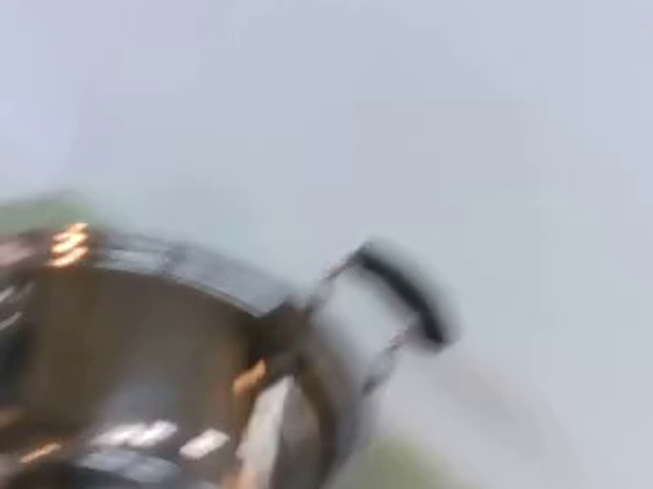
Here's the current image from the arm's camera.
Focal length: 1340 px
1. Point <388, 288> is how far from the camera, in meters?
Roughly 0.670 m
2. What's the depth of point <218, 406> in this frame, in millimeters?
Roughly 662 mm
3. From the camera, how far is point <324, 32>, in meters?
Roughly 0.730 m
